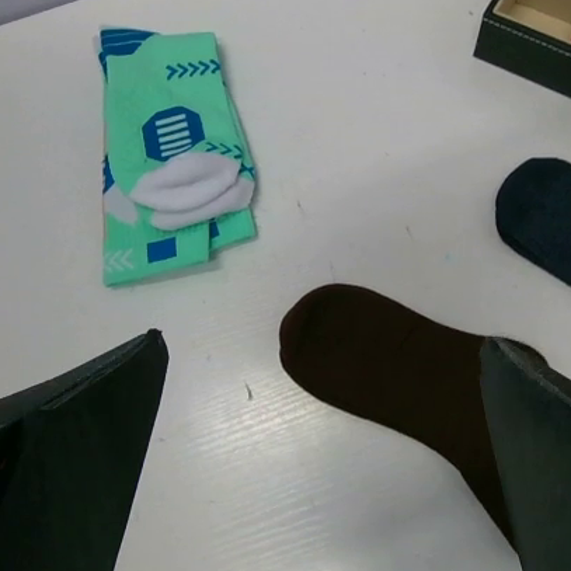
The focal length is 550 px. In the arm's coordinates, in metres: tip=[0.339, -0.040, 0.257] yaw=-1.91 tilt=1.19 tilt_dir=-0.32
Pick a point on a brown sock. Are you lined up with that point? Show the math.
Brown sock: pixel (375, 359)
Going straight down, the gripper lands at: (356, 414)
Error right in the image ~ 0.013 m
Error up in the image ~ 0.038 m
Image right, in the arm's axes = (cos(yaw), sin(yaw)) = (cos(-1.91), sin(-1.91)) = (-0.333, -0.943)
Image up, in the arm's axes = (-sin(yaw), cos(yaw)) = (0.943, -0.333)
Move = error right * image right + error up * image up = 0.013 * (-0.333, -0.943) + 0.038 * (0.943, -0.333) = (0.032, -0.025) m
Goal = tip + move = (0.339, -0.040) + (0.032, -0.025) = (0.371, -0.065) m
Length of the move = sqrt(0.032**2 + (-0.025)**2) = 0.041 m
Lined up (within 0.02 m)? 0.041 >= 0.02, so no
